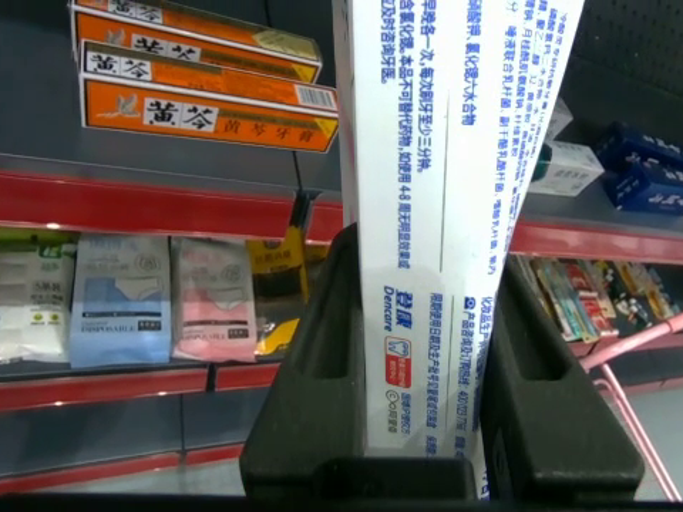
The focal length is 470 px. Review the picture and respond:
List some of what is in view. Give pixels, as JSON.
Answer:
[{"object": "long white blue-printed carton", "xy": [448, 144]}]

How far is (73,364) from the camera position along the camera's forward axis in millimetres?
629

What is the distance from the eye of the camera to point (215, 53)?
0.392 meters

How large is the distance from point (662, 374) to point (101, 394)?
178.4cm

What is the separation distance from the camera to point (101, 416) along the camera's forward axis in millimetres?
970

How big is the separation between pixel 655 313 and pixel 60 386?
4.533 feet

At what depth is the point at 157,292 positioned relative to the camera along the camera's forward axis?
0.688 meters

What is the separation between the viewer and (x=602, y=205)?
1.881 feet

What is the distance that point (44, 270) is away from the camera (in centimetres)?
67.1

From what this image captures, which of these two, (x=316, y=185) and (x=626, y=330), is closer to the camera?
(x=316, y=185)

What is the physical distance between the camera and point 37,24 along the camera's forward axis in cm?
38.4

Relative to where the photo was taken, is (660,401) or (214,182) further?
(660,401)

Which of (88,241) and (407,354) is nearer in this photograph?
(407,354)

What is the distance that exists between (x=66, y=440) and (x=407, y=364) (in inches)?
41.67

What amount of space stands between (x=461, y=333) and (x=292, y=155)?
343 millimetres

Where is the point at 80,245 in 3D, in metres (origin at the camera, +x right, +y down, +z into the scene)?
(-0.371, -0.014, 0.692)

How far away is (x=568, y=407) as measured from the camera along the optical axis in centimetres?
7.0

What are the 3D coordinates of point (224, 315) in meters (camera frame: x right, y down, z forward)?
(-0.175, 0.090, 0.711)
